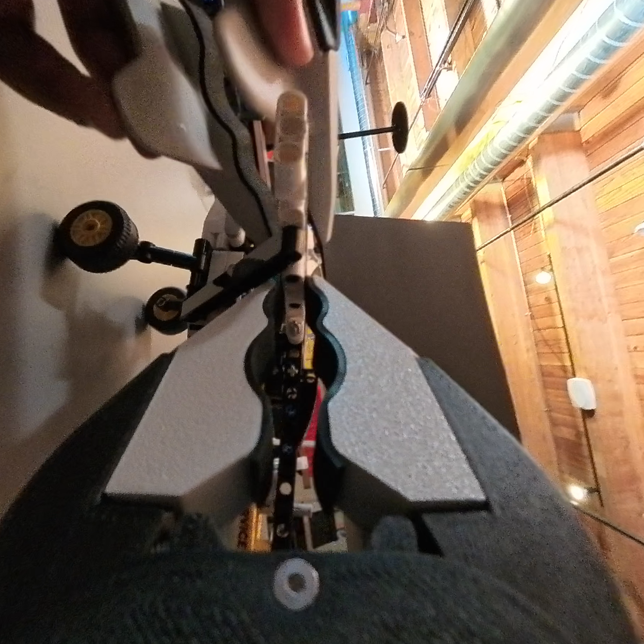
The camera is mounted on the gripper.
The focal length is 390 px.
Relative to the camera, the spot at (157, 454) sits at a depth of 69 mm.
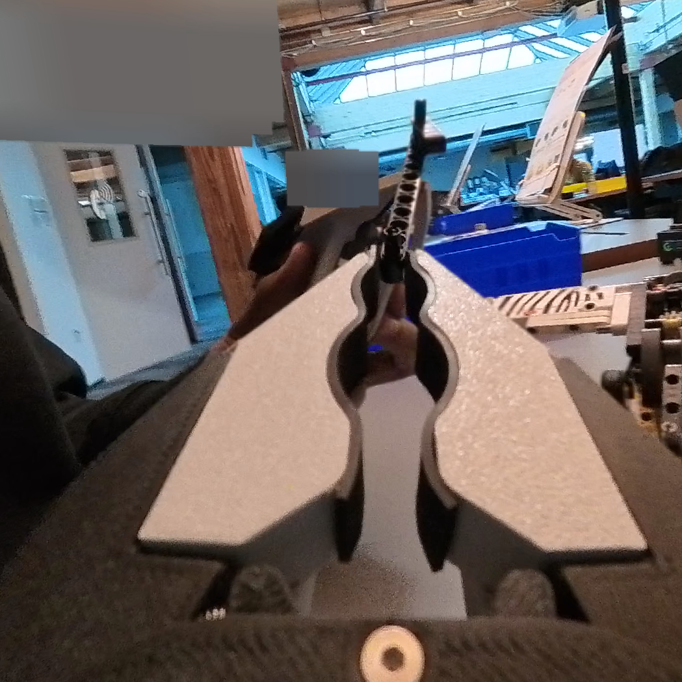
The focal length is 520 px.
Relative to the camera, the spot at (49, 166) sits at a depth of 4437 mm.
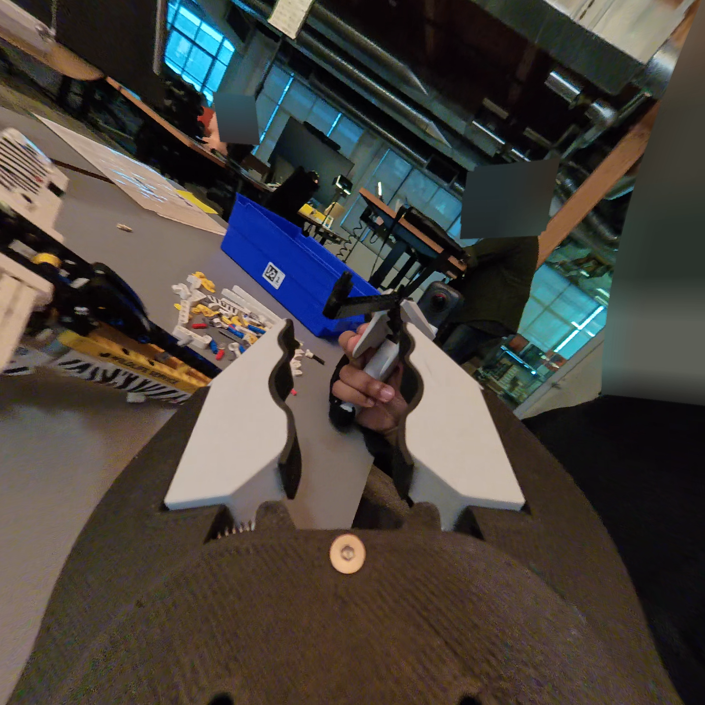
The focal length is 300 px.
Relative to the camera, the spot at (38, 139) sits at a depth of 443 mm.
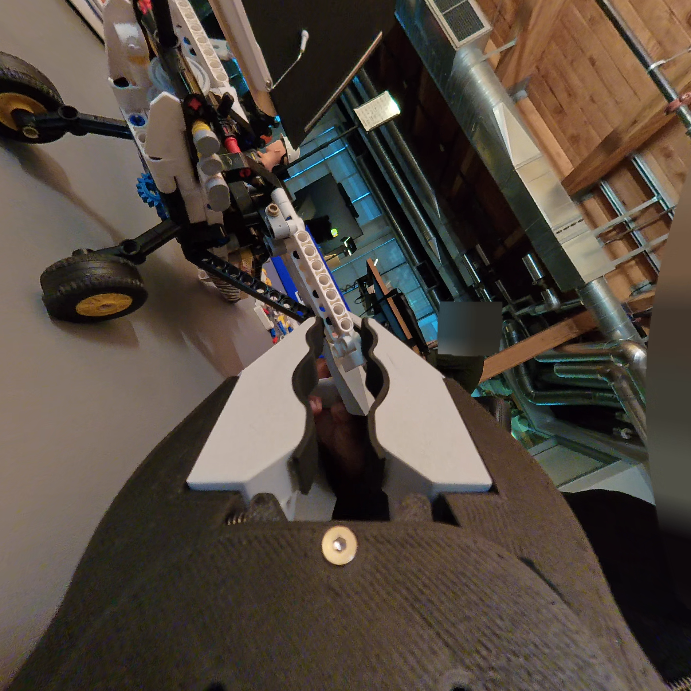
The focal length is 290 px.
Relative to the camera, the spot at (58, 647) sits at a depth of 42 mm.
